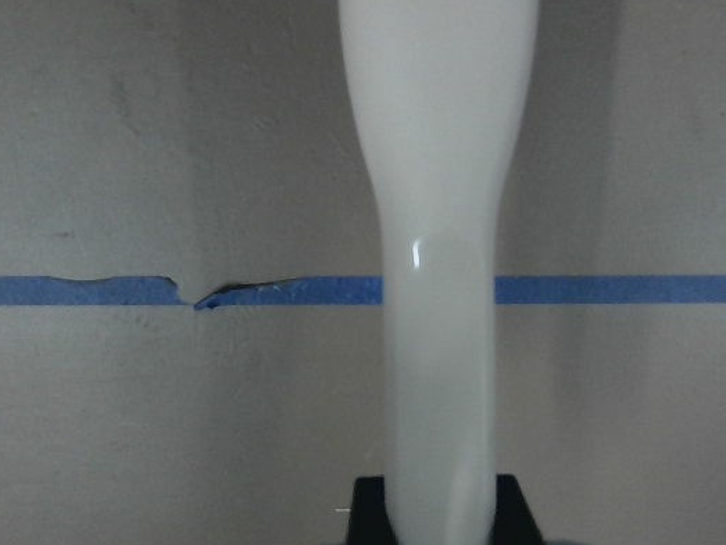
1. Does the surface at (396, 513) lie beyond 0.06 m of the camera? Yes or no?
Yes.
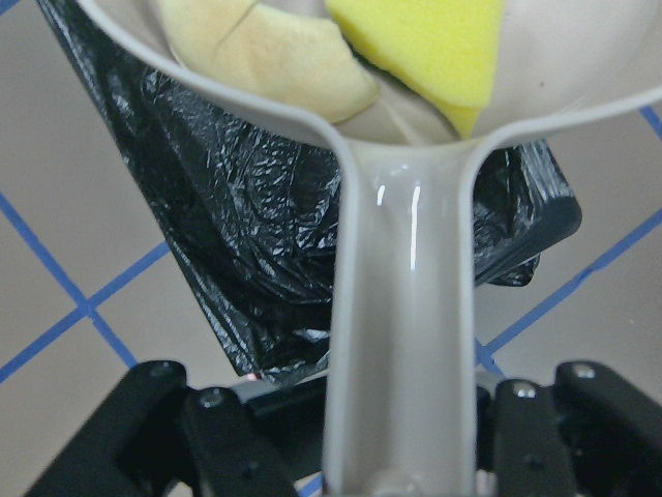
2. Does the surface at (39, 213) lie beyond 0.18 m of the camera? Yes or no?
Yes.
